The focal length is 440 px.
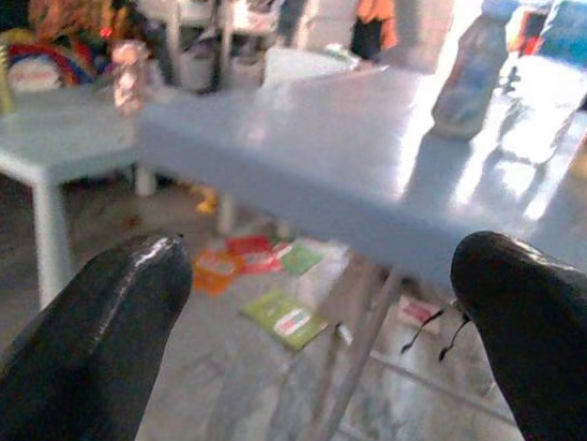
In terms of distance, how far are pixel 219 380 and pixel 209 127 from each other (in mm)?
776

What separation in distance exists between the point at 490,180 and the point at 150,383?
0.35 m

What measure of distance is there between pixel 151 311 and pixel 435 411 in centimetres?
107.4

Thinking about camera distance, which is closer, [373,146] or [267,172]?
[267,172]

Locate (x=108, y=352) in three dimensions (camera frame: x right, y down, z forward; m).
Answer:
(-0.027, 0.019, 0.062)

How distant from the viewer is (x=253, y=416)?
0.92 metres

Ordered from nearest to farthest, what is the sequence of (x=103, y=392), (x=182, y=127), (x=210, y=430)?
(x=103, y=392) → (x=182, y=127) → (x=210, y=430)

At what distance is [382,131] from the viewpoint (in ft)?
1.41

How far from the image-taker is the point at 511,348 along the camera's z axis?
0.264ft

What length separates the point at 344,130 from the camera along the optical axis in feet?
1.33

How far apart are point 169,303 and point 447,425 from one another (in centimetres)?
105.5

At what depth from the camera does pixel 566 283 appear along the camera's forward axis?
6.9cm

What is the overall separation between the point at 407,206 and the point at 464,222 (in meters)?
0.04

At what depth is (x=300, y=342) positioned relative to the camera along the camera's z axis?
1130 millimetres

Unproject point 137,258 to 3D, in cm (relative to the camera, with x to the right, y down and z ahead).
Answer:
(-2.8, 0.7, 7.8)

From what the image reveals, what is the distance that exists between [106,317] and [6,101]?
1.19 m

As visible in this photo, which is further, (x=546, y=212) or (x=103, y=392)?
(x=546, y=212)

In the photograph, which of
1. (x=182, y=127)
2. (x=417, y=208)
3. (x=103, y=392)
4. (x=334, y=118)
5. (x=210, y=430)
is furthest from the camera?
(x=210, y=430)

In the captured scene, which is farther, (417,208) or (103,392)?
(417,208)

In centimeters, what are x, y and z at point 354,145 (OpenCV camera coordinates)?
(5.2, -6.4, 37.2)

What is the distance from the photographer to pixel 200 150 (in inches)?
12.92

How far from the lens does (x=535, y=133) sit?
42.6cm

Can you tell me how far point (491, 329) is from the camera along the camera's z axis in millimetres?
88
